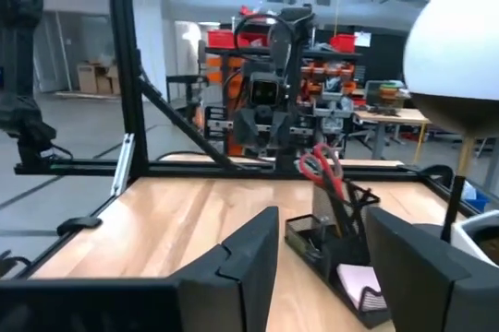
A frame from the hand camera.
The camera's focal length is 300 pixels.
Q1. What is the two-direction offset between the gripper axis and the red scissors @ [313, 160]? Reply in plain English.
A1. You'd move 2.2 centimeters to the right and 10.6 centimeters down.

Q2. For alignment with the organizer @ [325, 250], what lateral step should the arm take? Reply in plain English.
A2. Should be 3.3 centimeters to the right.

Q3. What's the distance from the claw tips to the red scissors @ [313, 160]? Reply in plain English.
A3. 38.0 centimeters in a straight line.

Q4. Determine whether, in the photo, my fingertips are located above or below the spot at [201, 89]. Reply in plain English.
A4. The fingertips appear below the spot at [201, 89] in the photo.

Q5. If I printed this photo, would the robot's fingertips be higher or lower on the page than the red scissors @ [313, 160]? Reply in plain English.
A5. The robot's fingertips are lower in the photo.

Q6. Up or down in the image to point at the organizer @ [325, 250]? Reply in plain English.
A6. The gripper should go down.

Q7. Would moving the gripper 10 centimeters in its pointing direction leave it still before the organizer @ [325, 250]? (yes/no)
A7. Yes.

